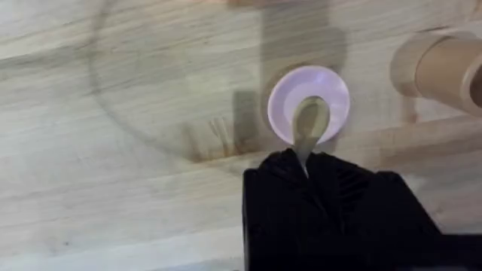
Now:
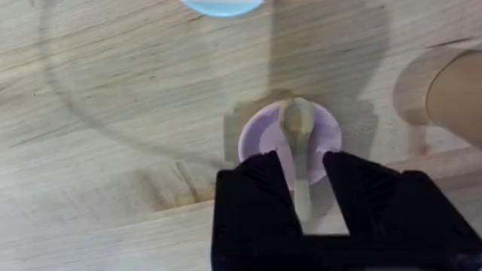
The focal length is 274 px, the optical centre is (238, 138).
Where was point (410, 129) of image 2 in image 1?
[403, 99]
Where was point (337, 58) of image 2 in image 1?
[348, 36]
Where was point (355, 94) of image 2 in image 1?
[360, 66]
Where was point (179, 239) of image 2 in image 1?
[208, 192]
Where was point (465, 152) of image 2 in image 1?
[446, 122]
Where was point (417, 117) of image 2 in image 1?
[408, 90]
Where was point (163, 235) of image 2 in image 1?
[194, 187]
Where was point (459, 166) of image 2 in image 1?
[443, 134]
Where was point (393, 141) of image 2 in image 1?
[390, 108]
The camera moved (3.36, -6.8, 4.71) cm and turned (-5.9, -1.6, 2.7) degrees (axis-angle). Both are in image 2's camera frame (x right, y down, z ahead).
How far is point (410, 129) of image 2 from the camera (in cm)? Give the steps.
In image 1: (403, 99)
Lens distortion: small
Without the rotation = (403, 99) rotated by (5.9, 1.6, -2.7) degrees = (415, 60)
Parallax in y = 60 − 129 = -69 px
Pixels from centre = 60 − 138 = -78 px
Depth = (focal length × move down − pixels from centre × move ahead) / parallax = (274 × (-6.8) − (-78) × 4.71) / (-69) = (-1863.2 − (-367.38)) / (-69) = -1495.82 / (-69) = 21.7 cm
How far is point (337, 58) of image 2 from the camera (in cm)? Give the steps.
In image 1: (348, 36)
Lens distortion: small
Without the rotation = (348, 36) rotated by (5.9, 1.6, -2.7) degrees = (356, -5)
Parallax in y = -5 − 58 = -63 px
Pixels from centre = -5 − 138 = -143 px
Depth = (focal length × move down − pixels from centre × move ahead) / parallax = (274 × (-6.8) − (-143) × 4.71) / (-63) = (-1863.2 − (-673.53)) / (-63) = -1189.67 / (-63) = 18.9 cm
